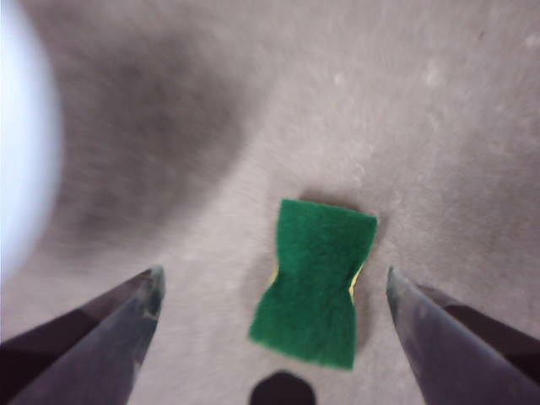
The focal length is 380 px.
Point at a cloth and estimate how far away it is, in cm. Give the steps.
Pixel: (316, 281)
Endpoints: (299, 359), (329, 205)
Size in pixels = sqrt((329 - 299)^2 + (359 - 205)^2) = 157 px
Actual size ≈ 10.2 cm
Depth = focal length * actual size / size in pixels = 380 * 10.2 / 157 = 24.7 cm
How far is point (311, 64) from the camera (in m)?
0.334
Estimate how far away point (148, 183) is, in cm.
31.5
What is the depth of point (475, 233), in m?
0.280
